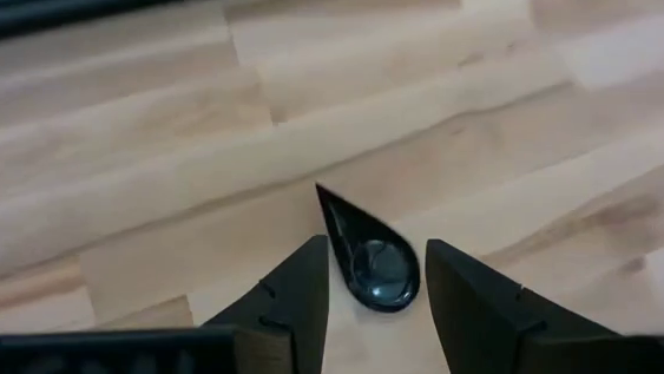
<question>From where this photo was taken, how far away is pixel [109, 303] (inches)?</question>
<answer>9.3 inches.</answer>
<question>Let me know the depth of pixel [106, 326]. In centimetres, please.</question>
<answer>23.6 centimetres.</answer>
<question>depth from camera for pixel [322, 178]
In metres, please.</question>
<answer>0.259 metres.</answer>
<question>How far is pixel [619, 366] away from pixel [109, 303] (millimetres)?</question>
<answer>263 millimetres.</answer>
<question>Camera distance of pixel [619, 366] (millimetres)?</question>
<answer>40 millimetres.</answer>
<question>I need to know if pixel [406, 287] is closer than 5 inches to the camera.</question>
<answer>No.</answer>
